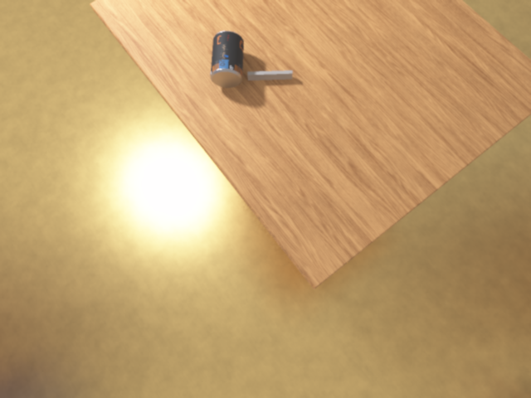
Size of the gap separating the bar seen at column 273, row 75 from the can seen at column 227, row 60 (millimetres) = 12
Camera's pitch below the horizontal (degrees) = 73
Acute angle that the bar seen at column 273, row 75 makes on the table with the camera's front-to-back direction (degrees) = 87
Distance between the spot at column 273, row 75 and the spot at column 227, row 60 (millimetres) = 118
